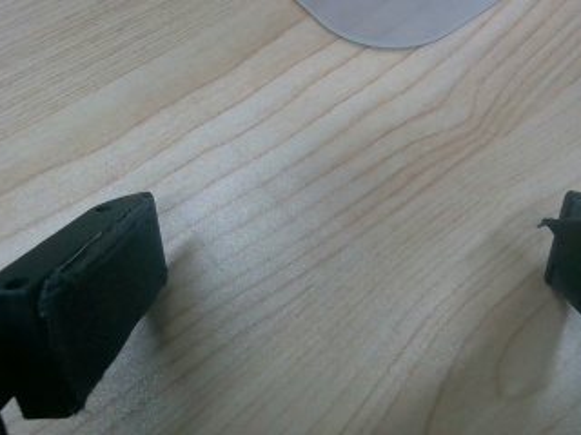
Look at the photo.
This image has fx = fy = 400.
direct distance point column 162, row 397–the box at column 396, row 19: 12.8cm
greater camera distance (the box at column 396, row 19, point column 162, row 397): the box at column 396, row 19
foreground pick, point column 180, row 75 vs point column 215, row 298: point column 215, row 298
